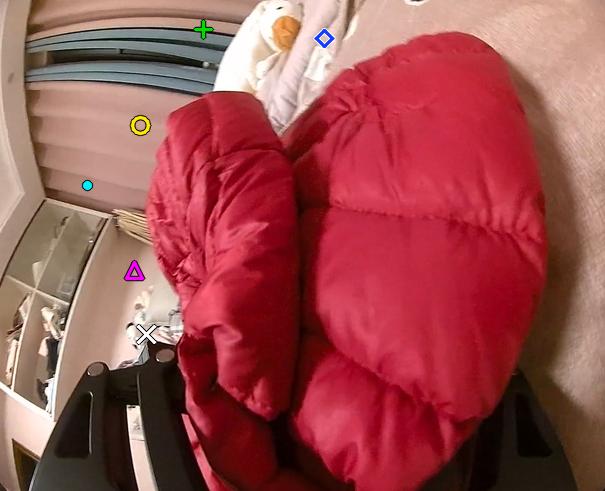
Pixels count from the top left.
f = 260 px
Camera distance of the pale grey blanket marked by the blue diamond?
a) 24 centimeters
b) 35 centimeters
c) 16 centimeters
b
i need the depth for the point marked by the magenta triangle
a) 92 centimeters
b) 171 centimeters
b
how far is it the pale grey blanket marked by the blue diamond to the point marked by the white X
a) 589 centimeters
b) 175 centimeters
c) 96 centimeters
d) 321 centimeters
b
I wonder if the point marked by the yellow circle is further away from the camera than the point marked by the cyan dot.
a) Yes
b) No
b
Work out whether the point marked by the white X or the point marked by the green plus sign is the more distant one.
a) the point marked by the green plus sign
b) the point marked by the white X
b
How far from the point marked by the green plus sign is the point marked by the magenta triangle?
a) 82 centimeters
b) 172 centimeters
b
